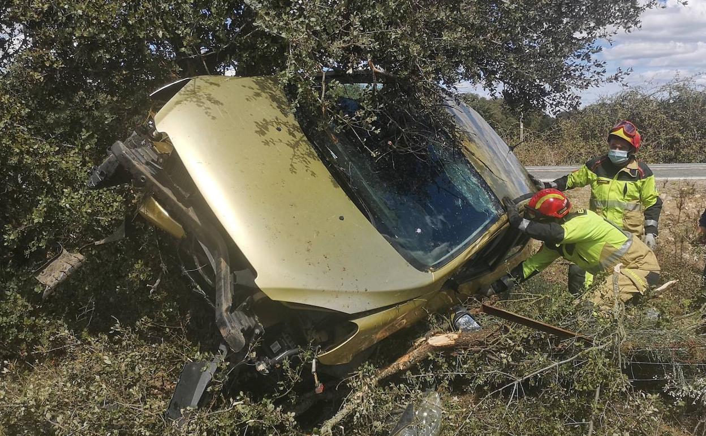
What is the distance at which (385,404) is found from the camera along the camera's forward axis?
2.83 meters

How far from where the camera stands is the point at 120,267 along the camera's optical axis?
134 inches

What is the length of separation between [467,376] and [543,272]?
2473 millimetres

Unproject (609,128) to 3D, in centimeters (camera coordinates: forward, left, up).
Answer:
(1253, -651, 226)

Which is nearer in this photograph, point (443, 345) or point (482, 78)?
point (443, 345)

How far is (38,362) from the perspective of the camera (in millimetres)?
3438

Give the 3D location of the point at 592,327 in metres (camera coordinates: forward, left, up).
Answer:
(3.08, -1.49, -0.68)

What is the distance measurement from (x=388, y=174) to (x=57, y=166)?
207 cm

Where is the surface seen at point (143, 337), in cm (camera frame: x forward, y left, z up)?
(345, 146, -83)

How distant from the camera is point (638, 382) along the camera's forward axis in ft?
11.6

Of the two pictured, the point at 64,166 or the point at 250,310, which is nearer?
the point at 250,310

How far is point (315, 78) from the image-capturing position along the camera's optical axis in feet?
10.6

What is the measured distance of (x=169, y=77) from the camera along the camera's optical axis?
3.29m

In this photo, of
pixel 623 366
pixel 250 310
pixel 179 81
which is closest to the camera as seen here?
pixel 250 310

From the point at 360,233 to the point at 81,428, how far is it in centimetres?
175

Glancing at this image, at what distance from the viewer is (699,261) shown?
5.10m

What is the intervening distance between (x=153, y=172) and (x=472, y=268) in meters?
2.06

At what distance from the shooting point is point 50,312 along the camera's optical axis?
351cm

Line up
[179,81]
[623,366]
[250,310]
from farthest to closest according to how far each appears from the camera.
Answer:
[623,366] → [179,81] → [250,310]

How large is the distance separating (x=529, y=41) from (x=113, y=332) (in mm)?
3816

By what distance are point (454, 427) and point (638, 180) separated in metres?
2.78

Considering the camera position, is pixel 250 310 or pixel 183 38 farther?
pixel 183 38

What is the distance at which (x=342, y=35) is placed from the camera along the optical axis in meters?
3.14
